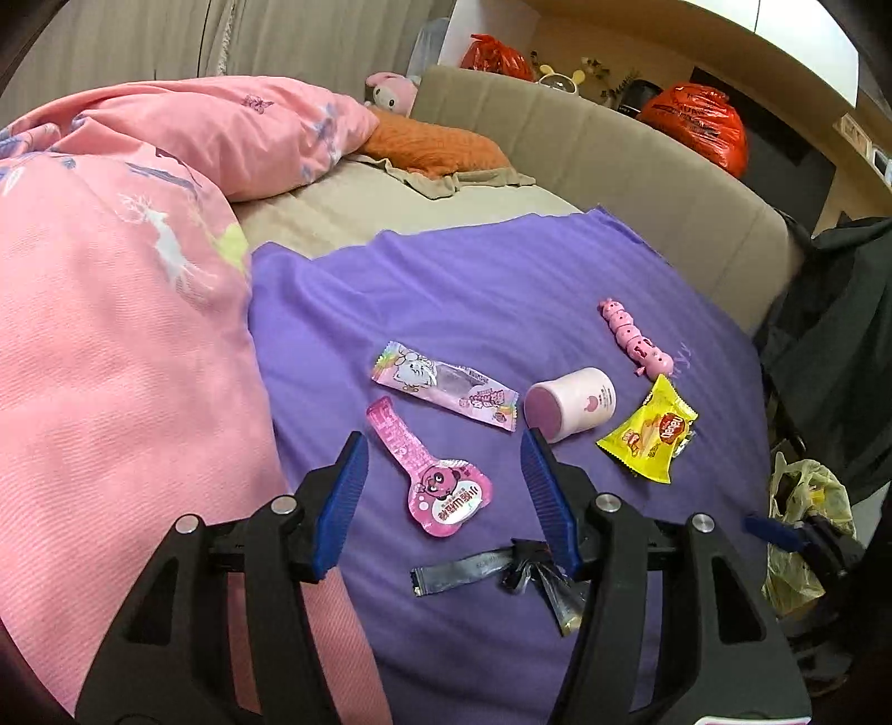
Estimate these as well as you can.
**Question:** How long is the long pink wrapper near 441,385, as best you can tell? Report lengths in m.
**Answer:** Approximately 0.117 metres.

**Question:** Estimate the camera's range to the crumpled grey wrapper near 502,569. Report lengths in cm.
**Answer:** I'd estimate 16.8 centimetres.

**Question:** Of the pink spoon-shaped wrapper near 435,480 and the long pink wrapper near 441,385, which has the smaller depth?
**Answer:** The pink spoon-shaped wrapper is closest.

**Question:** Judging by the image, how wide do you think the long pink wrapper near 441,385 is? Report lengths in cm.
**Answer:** It measures about 3.4 centimetres.

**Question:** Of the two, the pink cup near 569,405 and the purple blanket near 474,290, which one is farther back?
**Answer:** The purple blanket lies farther out.

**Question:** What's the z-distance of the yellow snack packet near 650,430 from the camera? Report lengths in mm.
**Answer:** Looks like 272 millimetres.

